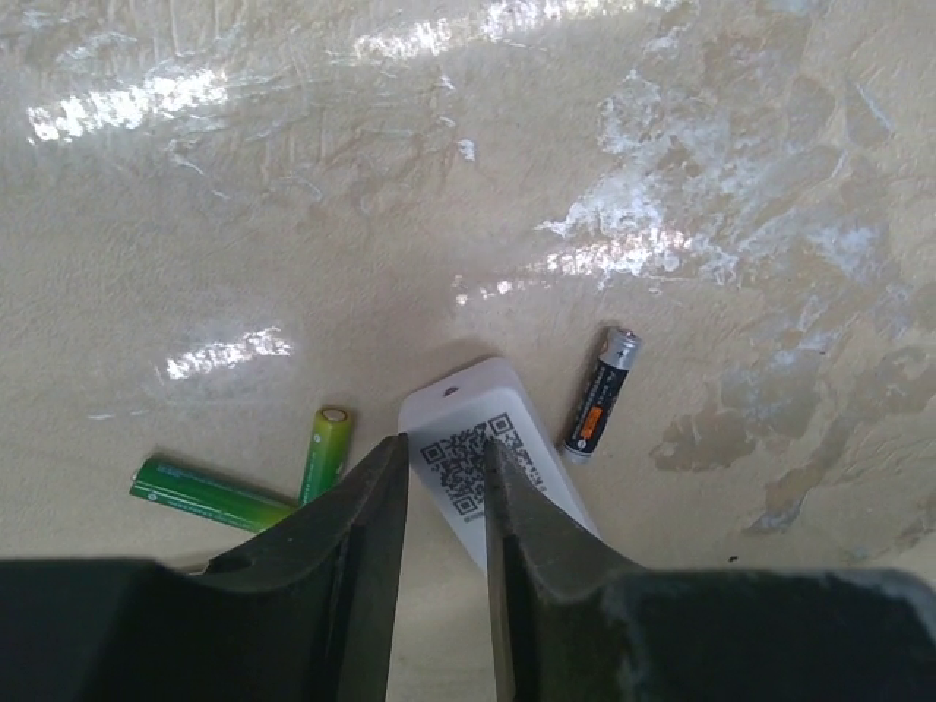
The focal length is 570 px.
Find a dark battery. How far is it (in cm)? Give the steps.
Location: (622, 344)
Opposite edges: (574, 461), (628, 329)
Apparent span = √((628 - 574)² + (461 - 329)²) = 143 px
Real span ≈ 4.3 cm
Distance = focal length · real span / apparent span = 570 · 4.3 / 143 = 17.1 cm
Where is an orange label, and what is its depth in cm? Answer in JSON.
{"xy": [595, 410], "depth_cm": 16.7}
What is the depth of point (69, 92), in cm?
12.3
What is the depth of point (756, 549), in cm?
21.5
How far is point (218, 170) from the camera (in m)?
0.134
